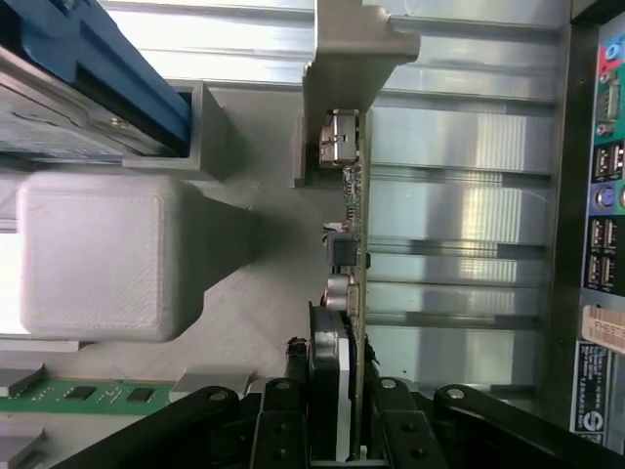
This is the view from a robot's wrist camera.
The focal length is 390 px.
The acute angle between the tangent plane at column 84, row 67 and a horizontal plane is 90°.
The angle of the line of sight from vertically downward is 3°.
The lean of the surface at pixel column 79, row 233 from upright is 85°.
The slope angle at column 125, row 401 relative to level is 79°.
